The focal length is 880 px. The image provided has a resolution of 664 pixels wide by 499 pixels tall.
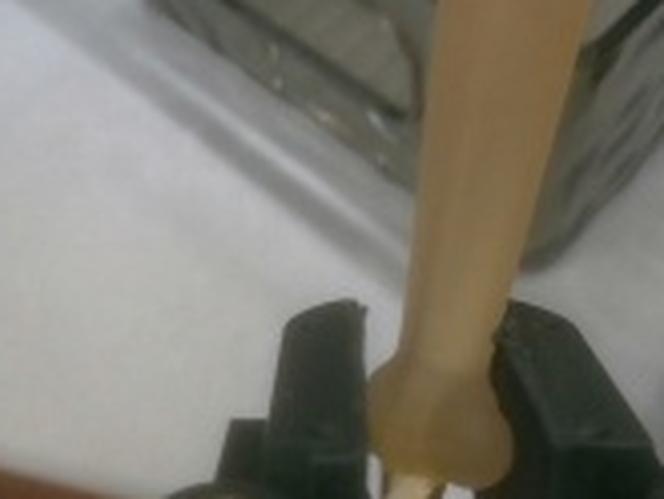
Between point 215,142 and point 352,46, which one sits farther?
point 215,142

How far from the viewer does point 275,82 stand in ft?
0.759

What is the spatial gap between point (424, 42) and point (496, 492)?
0.098 meters

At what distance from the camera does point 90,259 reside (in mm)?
224

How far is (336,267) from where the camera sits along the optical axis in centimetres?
21.4

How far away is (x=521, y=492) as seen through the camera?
0.264 feet

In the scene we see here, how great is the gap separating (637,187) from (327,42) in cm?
8.4

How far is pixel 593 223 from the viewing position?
8.34 inches

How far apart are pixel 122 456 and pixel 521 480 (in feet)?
0.447

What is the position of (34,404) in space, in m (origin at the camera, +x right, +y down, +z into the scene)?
(-0.071, 0.037, 0.206)

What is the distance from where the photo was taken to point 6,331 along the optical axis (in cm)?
21.6

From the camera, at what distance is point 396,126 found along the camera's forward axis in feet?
0.652

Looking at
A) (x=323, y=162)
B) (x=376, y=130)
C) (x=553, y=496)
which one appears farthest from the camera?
(x=323, y=162)

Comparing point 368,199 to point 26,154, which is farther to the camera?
point 26,154

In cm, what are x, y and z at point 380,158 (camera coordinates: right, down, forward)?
(1.2, -2.2, 21.7)

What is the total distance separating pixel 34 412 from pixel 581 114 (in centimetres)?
13.9

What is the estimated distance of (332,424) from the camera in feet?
0.258

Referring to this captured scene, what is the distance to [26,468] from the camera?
0.652 ft

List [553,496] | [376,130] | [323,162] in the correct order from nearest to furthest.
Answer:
[553,496] < [376,130] < [323,162]

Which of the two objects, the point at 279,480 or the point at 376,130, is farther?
the point at 376,130

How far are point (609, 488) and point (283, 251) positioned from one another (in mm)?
152

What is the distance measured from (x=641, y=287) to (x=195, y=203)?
0.112 meters

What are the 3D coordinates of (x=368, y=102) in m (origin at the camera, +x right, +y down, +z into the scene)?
(0.008, -0.033, 0.200)
